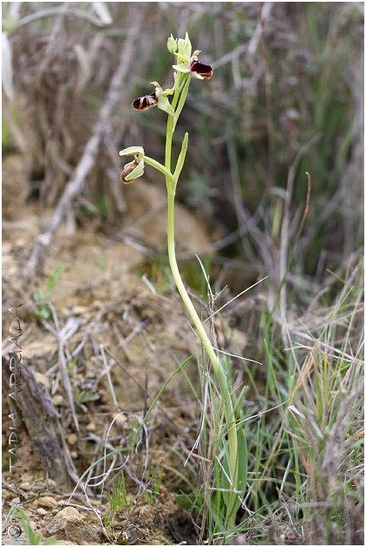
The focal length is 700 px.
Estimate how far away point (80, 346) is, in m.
0.457
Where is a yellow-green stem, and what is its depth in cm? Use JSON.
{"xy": [199, 326], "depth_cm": 35.1}
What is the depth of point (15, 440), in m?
0.420
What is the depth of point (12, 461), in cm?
41.4
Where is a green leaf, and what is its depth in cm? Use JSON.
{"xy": [240, 476], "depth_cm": 37.2}
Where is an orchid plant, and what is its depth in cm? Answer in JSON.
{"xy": [172, 178], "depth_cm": 35.4}
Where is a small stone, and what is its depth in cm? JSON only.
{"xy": [72, 528], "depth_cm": 36.1}
